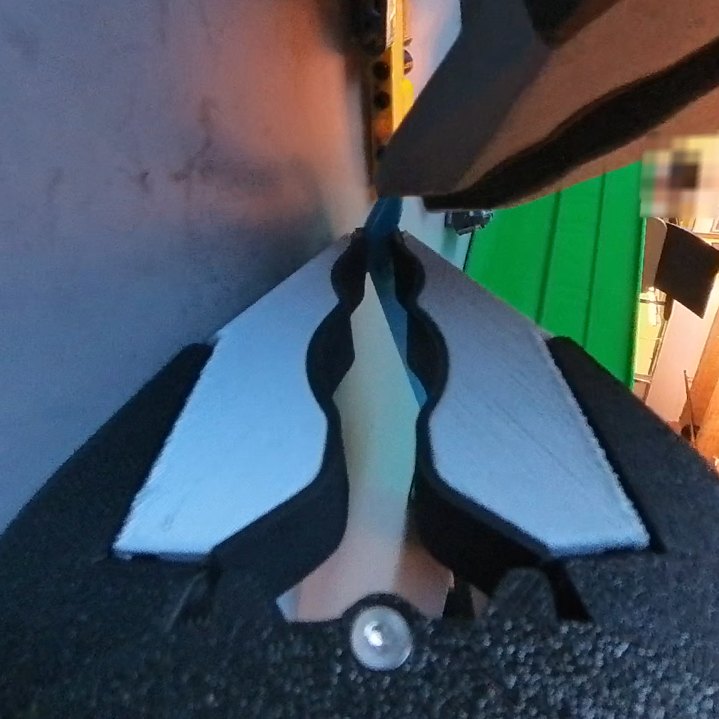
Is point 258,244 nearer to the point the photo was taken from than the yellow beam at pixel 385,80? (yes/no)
yes
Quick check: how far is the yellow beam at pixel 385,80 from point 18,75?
11 centimeters
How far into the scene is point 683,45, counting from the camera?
8 centimeters
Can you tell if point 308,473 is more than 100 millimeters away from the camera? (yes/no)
no
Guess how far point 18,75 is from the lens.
6 centimeters
